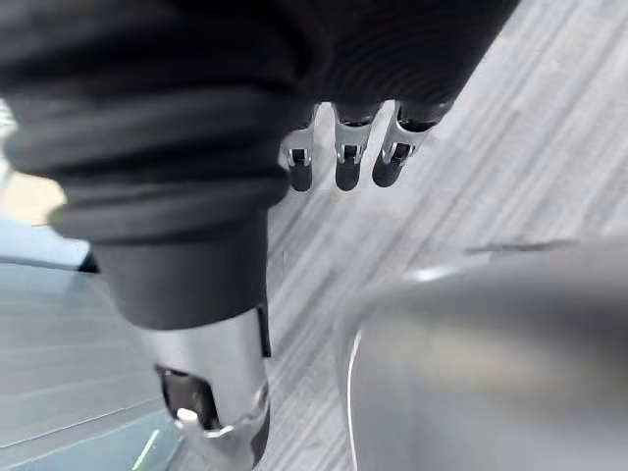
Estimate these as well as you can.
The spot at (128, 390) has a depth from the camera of 530 mm.
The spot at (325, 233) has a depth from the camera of 697 mm.
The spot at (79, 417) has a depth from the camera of 431 mm.
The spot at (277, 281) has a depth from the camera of 724 mm.
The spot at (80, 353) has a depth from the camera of 539 mm.
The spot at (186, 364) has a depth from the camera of 63 mm.
